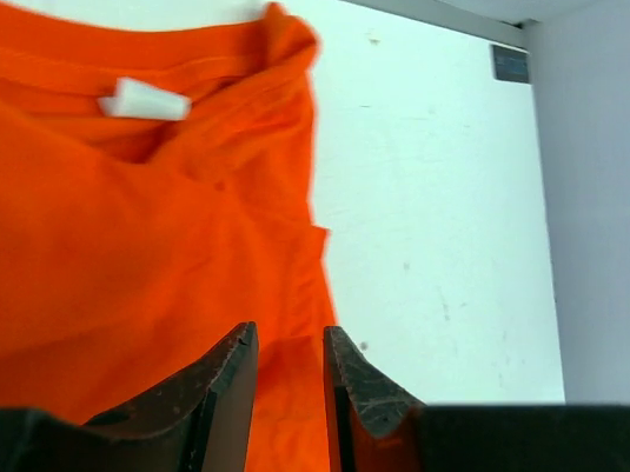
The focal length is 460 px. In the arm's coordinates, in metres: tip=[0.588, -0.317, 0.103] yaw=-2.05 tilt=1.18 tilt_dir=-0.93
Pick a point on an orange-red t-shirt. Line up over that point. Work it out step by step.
Orange-red t-shirt: pixel (106, 244)
Where the gripper would land: (180, 333)
Gap right in the picture ≈ -0.036 m
Gap up in the picture ≈ 0.032 m
Picture right, in the arm's axes = (cos(yaw), sin(yaw)) = (cos(-2.05), sin(-2.05)) = (-0.461, -0.887)
Picture up, in the arm's axes = (-sin(yaw), cos(yaw)) = (0.887, -0.461)
Move = gap right × picture right + gap up × picture up = -0.036 × (-0.461, -0.887) + 0.032 × (0.887, -0.461) = (0.045, 0.017) m
New position = tip + move = (0.588, -0.317) + (0.045, 0.017) = (0.633, -0.300) m
Length of the move = √(0.045² + 0.017²) = 0.048 m
Lined up before moving (within 0.02 m)? 0.048 ≥ 0.02, so no
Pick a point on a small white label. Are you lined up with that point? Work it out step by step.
Small white label: pixel (138, 99)
Where the gripper would land: (180, 333)
Gap right in the picture ≈ -0.030 m
Gap up in the picture ≈ 0.087 m
Picture right, in the arm's axes = (cos(yaw), sin(yaw)) = (cos(-2.05), sin(-2.05)) = (-0.461, -0.887)
Picture up, in the arm's axes = (-sin(yaw), cos(yaw)) = (0.887, -0.461)
Move = gap right × picture right + gap up × picture up = -0.030 × (-0.461, -0.887) + 0.087 × (0.887, -0.461) = (0.091, -0.013) m
New position = tip + move = (0.588, -0.317) + (0.091, -0.013) = (0.679, -0.330) m
Length of the move = √(0.091² + (-0.013)²) = 0.092 m
Lined up (within 0.02 m)? 0.092 ≥ 0.02, so no
